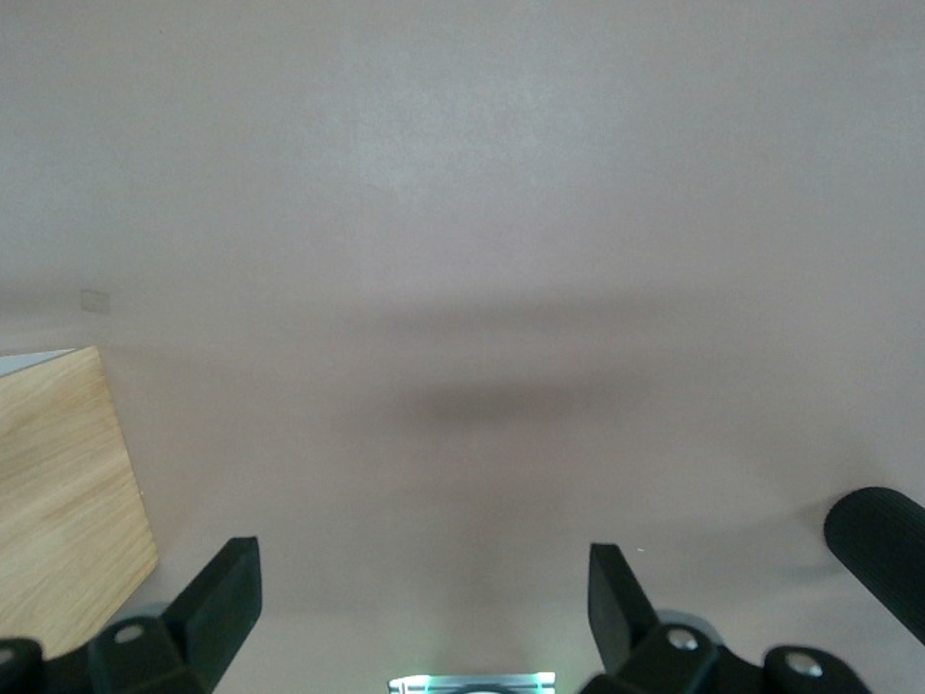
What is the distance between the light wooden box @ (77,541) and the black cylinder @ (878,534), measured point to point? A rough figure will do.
75 cm.
